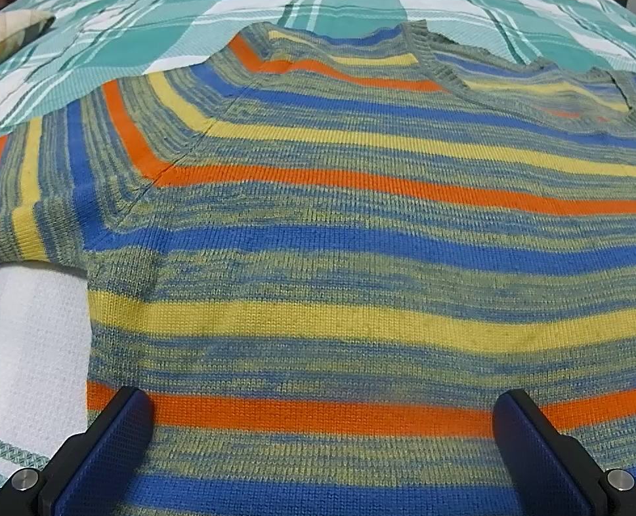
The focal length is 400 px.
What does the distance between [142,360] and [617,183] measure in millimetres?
189

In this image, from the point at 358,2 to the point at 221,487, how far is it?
0.366 m

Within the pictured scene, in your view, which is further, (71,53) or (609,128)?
(71,53)

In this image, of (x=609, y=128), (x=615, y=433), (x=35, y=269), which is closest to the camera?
(x=615, y=433)

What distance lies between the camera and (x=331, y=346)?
0.323ft

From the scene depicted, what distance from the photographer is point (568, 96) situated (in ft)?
0.619

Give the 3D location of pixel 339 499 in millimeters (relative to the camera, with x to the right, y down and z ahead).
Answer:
(4, 51, 75)

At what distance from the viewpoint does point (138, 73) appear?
0.220 meters

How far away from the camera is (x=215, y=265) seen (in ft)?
0.376

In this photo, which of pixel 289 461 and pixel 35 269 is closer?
pixel 289 461

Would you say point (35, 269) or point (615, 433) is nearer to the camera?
point (615, 433)

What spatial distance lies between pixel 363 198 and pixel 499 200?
49 mm

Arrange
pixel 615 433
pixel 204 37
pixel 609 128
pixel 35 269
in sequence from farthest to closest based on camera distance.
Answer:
pixel 204 37 > pixel 609 128 > pixel 35 269 > pixel 615 433

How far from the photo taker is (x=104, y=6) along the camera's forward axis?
0.401 m

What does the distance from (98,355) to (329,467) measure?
0.069 metres

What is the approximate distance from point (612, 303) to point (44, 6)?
3.934ft

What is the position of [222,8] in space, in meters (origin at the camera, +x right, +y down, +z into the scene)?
(-0.087, -0.228, 0.311)

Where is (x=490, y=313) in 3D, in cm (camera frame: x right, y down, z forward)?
(4.8, 1.5, 10.5)

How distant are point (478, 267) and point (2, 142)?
0.250 meters

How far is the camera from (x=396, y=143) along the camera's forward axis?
0.152 metres

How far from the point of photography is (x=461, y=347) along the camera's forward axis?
0.099 meters

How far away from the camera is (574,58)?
0.246 metres

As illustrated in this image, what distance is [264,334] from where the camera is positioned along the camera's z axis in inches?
3.97
